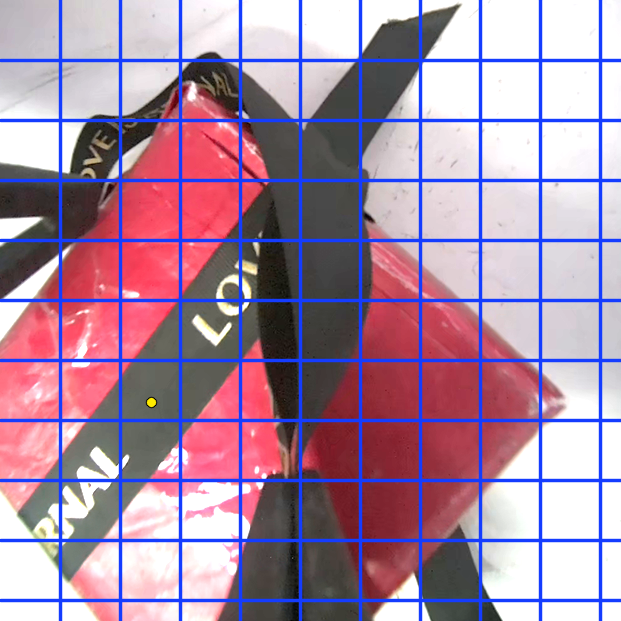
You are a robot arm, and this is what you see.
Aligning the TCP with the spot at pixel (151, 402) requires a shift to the left.
